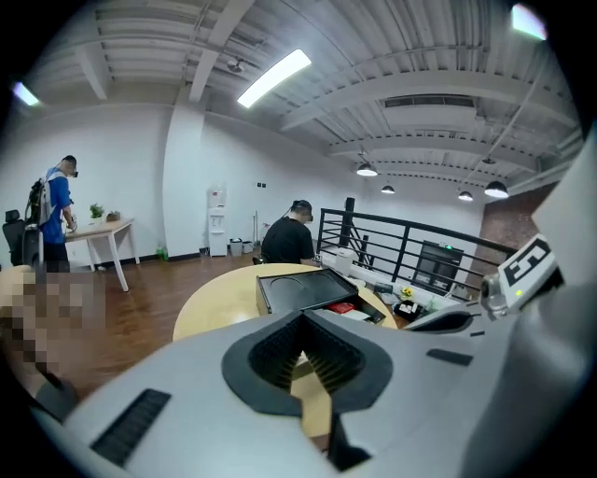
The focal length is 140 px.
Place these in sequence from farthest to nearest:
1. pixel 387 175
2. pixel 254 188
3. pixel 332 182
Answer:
pixel 387 175 → pixel 332 182 → pixel 254 188

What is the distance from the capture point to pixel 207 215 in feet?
7.27

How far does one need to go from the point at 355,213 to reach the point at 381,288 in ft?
3.77

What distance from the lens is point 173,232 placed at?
5.836ft

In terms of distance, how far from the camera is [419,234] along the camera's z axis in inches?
177.18

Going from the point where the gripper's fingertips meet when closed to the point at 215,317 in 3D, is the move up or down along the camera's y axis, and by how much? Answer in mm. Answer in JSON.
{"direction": "down", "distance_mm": 141}

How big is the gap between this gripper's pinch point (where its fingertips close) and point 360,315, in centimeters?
28.1

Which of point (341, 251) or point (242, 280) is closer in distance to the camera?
point (242, 280)

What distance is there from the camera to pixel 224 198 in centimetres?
218.3

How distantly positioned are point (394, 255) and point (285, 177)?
13.908 ft

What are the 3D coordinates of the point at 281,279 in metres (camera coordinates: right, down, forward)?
(-0.055, 0.108, 0.376)

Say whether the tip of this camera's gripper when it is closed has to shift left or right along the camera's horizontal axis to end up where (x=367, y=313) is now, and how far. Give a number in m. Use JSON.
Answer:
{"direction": "right", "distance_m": 0.159}

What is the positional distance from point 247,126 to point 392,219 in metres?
3.03

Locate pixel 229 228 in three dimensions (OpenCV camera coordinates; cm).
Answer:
(-138.7, -23.4, 255.5)

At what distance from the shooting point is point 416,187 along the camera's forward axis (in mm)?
4400

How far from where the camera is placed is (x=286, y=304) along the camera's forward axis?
0.922 feet

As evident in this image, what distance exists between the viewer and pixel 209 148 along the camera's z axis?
1.93 metres

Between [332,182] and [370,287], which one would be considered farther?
[332,182]

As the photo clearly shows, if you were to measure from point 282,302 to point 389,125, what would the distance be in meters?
3.69

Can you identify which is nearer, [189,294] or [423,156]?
[189,294]

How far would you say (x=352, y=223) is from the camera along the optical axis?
3174mm

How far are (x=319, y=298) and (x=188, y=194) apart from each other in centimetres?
250.3

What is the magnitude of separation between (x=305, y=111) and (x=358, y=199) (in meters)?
4.43

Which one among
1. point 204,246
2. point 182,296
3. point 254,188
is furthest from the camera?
point 254,188

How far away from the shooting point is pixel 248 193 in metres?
2.67

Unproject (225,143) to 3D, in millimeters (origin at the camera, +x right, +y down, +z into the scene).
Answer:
(-1380, -1762, 2075)

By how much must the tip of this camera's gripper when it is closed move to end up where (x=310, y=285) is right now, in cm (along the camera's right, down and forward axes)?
(1.5, 6.6, 25.4)
